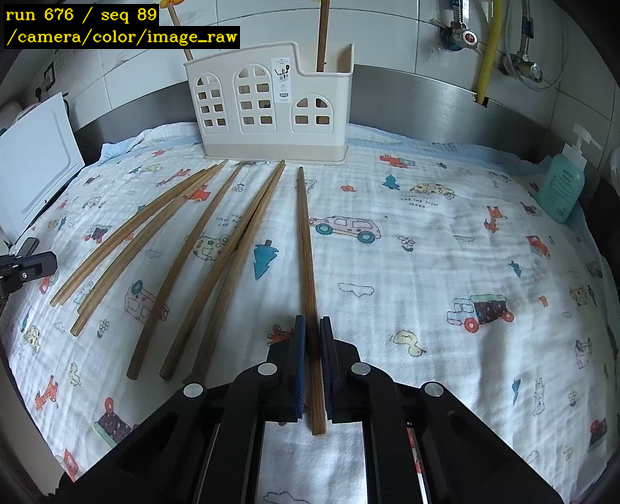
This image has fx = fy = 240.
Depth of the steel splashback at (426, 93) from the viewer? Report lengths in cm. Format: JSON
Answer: {"value_cm": 27.0}
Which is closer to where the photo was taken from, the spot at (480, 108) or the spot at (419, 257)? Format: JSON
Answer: {"value": "spot at (419, 257)"}
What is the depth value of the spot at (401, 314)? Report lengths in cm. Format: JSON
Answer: {"value_cm": 13.3}
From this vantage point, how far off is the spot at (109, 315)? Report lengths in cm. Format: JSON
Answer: {"value_cm": 13.1}
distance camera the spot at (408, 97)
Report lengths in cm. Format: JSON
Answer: {"value_cm": 28.5}
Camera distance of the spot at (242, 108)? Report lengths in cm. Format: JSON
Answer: {"value_cm": 21.6}
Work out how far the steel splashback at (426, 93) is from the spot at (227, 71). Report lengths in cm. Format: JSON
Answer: {"value_cm": 29.3}
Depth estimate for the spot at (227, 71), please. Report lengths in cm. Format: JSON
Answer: {"value_cm": 18.1}
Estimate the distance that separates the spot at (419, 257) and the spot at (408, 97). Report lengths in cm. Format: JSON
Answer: {"value_cm": 29.7}
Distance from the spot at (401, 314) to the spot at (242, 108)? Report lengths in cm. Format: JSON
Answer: {"value_cm": 25.3}
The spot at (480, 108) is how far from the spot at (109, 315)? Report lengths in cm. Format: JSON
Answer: {"value_cm": 54.8}
